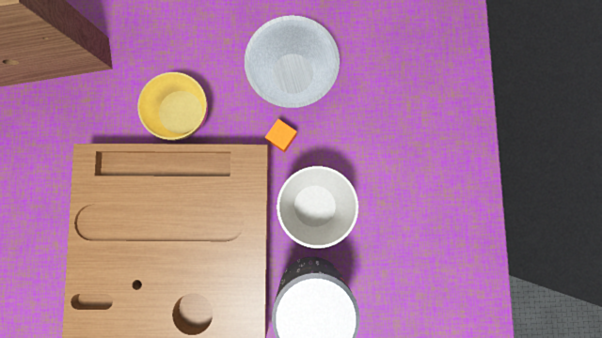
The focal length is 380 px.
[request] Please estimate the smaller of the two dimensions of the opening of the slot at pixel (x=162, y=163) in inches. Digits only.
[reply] 1.0
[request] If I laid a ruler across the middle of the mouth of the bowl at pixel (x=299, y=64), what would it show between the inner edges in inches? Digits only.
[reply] 3.6
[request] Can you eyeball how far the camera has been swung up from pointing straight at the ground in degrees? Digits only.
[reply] 5
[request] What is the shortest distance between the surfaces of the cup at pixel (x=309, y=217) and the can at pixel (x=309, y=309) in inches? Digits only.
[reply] 0.7
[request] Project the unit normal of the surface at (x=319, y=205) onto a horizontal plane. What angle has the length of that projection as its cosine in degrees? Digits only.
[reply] 90
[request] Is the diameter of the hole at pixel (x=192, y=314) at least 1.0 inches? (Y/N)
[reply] Y
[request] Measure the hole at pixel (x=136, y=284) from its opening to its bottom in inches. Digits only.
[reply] 0.8
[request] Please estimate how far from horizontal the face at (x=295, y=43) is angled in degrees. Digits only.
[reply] 55
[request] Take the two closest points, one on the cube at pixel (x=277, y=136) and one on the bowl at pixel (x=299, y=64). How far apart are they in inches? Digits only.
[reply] 0.7
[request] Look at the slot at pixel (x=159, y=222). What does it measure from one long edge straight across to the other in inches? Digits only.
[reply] 1.5
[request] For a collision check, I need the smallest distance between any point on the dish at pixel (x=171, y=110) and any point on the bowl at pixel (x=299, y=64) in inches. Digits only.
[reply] 2.1
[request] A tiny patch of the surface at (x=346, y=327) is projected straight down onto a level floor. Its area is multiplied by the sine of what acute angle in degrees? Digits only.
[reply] 90
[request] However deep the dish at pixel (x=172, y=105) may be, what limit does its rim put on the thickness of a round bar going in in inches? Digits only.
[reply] 2.8
